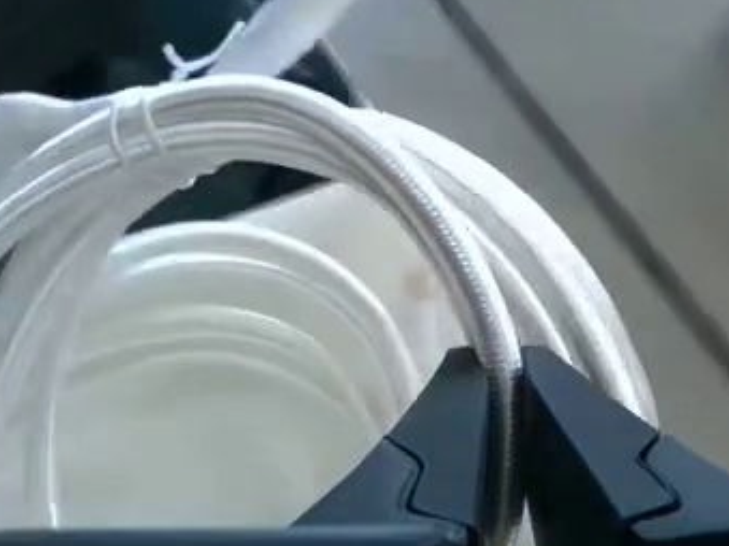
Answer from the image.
distance from the surface at [299, 491] to the surface at [392, 493]:
0.127 m
depth of the surface at [11, 119]:
0.182 m
closest to lens, the surface at [287, 508] or the surface at [448, 458]:
the surface at [448, 458]
front-most of the surface at [11, 345], the surface at [392, 493]:
the surface at [392, 493]
depth at the surface at [267, 355]:
0.180 m
